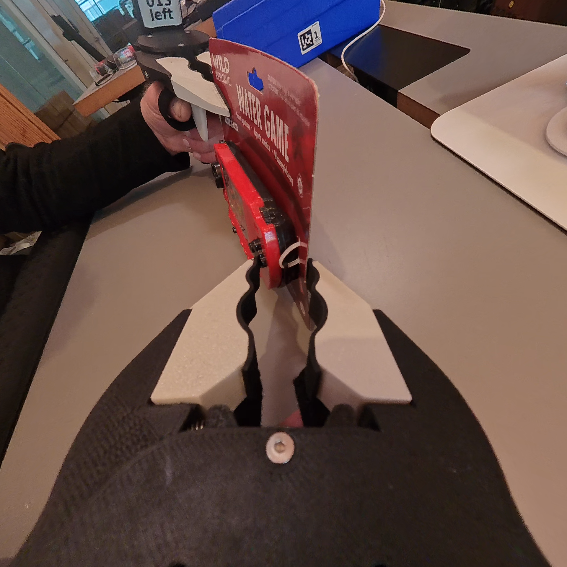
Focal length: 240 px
### Could you check if the point at column 366, row 553 is closer to the camera than 0.02 metres? Reply YES or NO.
NO

### Between the point at column 59, row 455 and the point at column 329, row 341, how far is it? Give it in metres. Roughly is fine.
0.27 metres

### How far away from the viewer does the point at column 528, row 489 sit? Give it in metres. Roughly is fine.
0.11 metres

### How far does the camera sit from the point at column 59, row 455? Give it in metres. Roughly is fine.
0.20 metres

### How far is the point at column 301, row 230 from me, looking through this camera? Give it in metres. Roughly is fine.
0.13 metres

